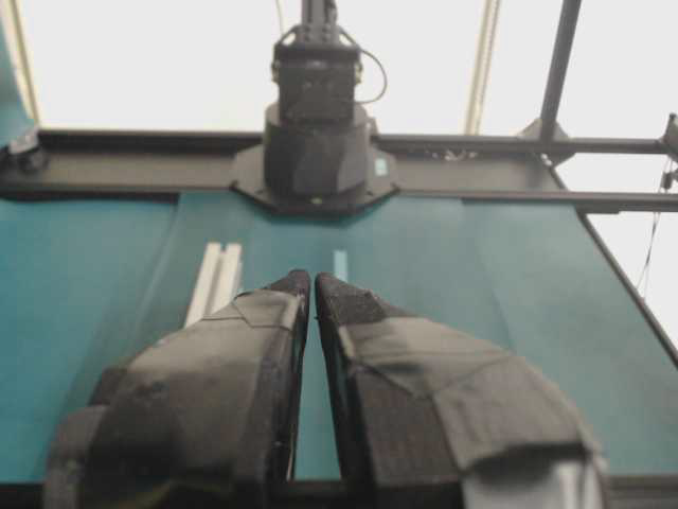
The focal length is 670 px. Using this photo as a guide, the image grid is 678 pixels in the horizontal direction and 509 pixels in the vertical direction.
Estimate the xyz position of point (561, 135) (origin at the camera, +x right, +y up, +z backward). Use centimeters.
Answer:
(32.9, 16.1, -94.1)

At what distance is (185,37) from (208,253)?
51.0 cm

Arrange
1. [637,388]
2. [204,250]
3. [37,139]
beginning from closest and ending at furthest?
[637,388]
[204,250]
[37,139]

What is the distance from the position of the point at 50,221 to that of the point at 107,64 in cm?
40.8

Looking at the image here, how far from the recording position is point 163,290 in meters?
0.620

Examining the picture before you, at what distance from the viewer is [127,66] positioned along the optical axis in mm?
1056

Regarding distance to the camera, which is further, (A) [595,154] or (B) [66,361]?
(A) [595,154]

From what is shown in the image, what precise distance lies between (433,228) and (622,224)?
25.9 cm

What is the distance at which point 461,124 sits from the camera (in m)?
1.117

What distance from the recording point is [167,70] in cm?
105.8

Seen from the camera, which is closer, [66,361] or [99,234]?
[66,361]

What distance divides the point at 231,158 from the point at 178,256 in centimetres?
24.7

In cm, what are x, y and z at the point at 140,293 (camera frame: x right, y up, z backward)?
(-17.2, -4.0, -62.1)

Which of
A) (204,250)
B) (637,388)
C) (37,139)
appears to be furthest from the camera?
(37,139)

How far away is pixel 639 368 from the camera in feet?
1.798

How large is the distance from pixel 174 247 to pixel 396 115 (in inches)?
21.81

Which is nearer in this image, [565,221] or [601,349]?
[601,349]

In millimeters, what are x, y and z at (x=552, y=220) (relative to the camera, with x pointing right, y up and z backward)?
(256, 34, -765)

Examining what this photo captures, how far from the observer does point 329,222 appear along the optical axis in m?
0.734

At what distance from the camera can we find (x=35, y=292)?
0.623 meters

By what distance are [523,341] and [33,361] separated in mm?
404

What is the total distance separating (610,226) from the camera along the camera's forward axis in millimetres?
808

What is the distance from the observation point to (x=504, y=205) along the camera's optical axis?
2.600ft
